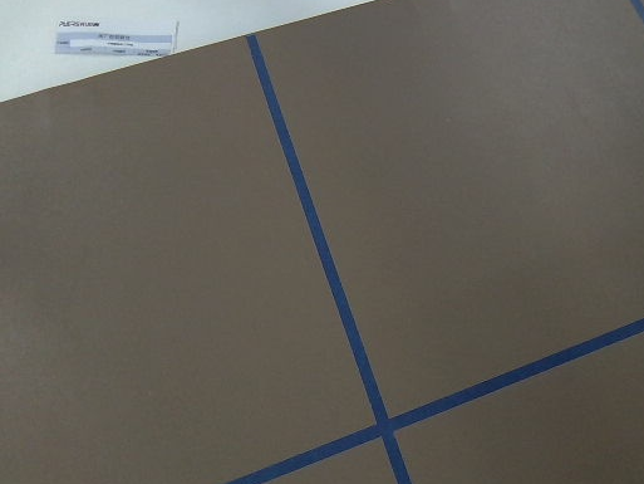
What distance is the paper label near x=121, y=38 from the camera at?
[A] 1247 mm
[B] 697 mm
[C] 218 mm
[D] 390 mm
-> B
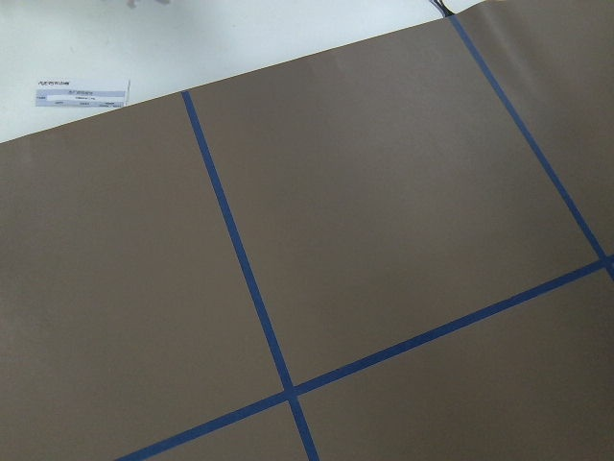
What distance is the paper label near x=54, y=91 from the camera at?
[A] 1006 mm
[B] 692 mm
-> B
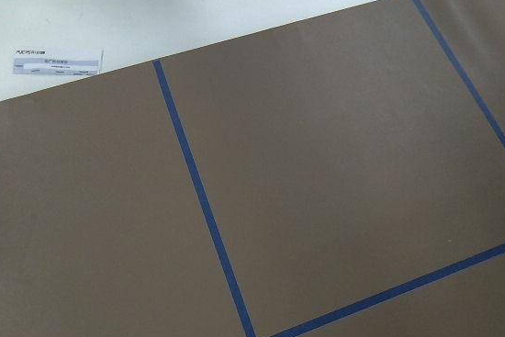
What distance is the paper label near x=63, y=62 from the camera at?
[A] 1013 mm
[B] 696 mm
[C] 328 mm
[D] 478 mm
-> B
